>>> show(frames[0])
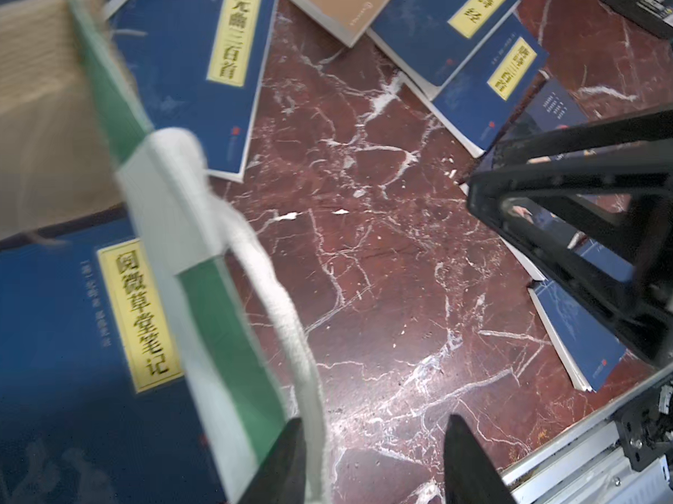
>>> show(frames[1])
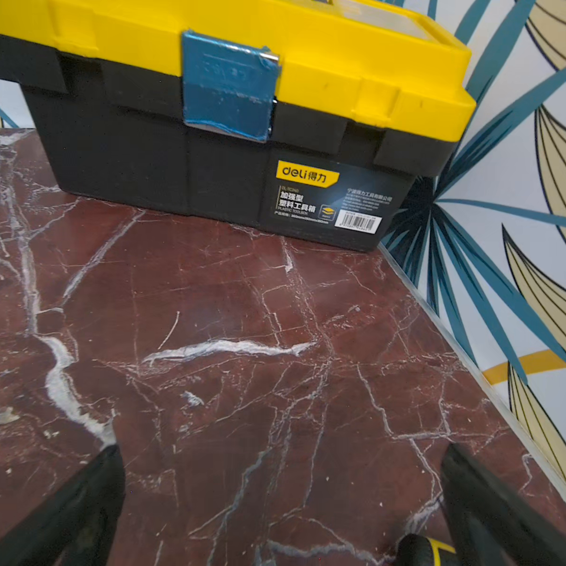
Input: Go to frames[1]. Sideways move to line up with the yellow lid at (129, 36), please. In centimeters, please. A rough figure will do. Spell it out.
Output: Ten centimetres to the left
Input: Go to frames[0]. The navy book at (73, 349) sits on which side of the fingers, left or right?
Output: Left
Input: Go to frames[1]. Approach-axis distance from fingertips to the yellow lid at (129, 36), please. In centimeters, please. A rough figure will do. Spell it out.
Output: Nineteen centimetres
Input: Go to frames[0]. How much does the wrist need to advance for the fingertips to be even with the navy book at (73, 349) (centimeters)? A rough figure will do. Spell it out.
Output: Twelve centimetres
